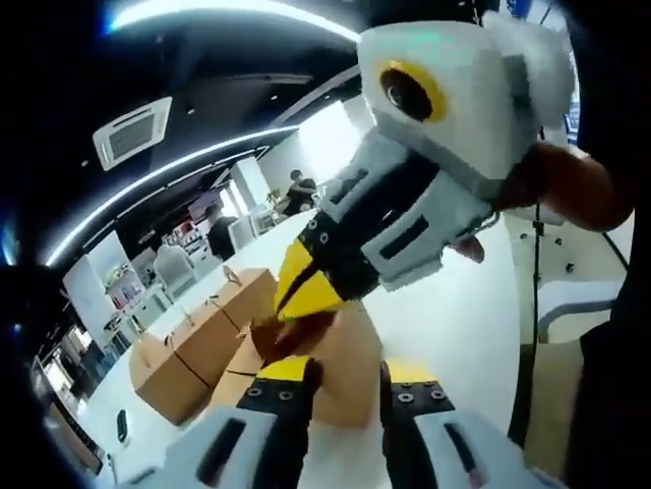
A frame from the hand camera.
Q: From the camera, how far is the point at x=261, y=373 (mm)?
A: 90 millimeters, roughly.
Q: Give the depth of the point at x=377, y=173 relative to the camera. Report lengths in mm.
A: It's roughly 102 millimeters from the lens.
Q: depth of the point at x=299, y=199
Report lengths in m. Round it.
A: Roughly 3.29 meters.
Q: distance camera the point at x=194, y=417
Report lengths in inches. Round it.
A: 7 inches, roughly.
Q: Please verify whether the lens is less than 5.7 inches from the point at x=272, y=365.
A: yes
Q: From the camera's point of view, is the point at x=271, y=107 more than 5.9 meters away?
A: no
